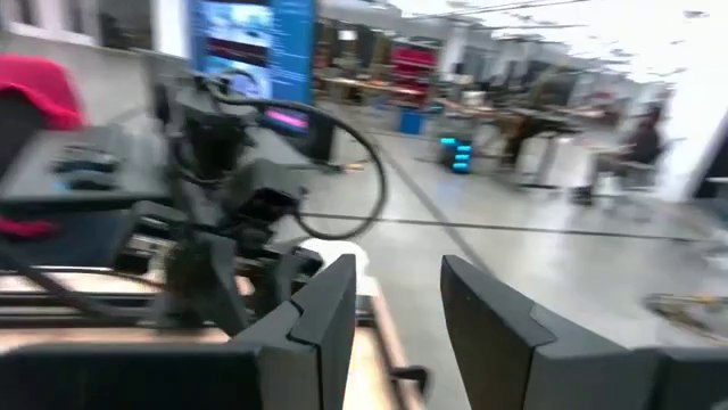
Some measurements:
Distance (the spot at pixel x=581, y=165, the spot at pixel x=561, y=194) (metres) = 0.5
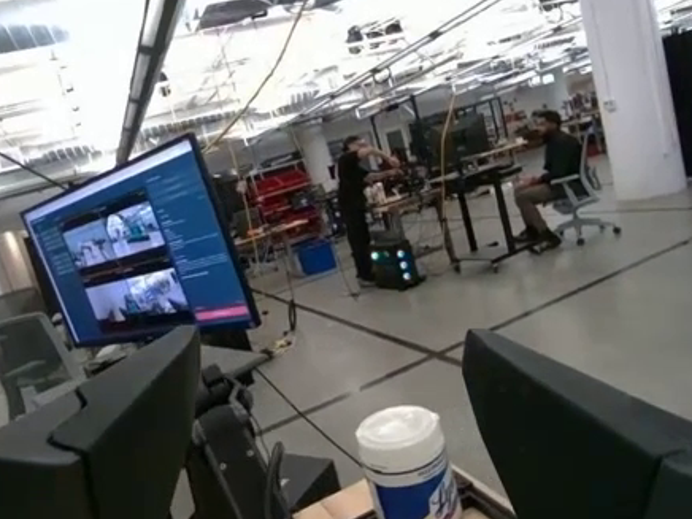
Distance (the spot at pixel x=476, y=378, the spot at pixel x=391, y=211) (metres) = 5.8
